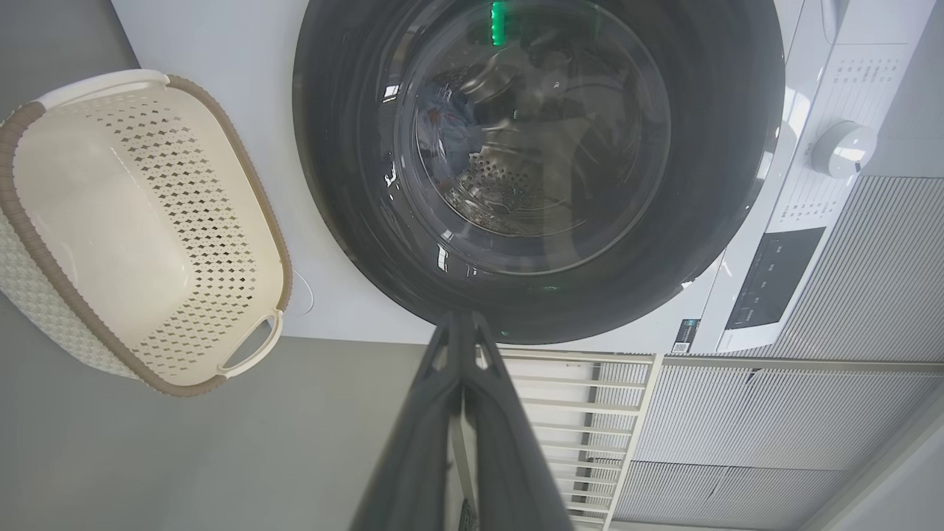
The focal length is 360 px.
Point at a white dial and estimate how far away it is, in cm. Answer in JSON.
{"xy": [844, 150], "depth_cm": 32.4}
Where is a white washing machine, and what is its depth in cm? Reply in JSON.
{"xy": [565, 167], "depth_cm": 40.6}
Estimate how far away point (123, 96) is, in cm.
30.4
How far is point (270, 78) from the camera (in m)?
0.376
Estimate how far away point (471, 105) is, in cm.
39.1
